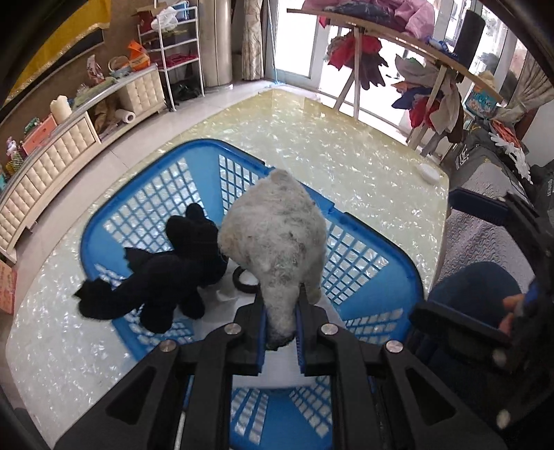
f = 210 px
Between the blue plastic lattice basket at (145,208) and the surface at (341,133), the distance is forty-three centimetres.
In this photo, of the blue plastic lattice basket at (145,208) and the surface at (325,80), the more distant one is the surface at (325,80).
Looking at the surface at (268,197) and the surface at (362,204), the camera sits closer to the surface at (268,197).
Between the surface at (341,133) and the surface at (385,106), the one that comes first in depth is the surface at (341,133).
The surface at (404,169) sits forty centimetres from the camera.
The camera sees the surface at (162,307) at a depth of twelve centimetres.
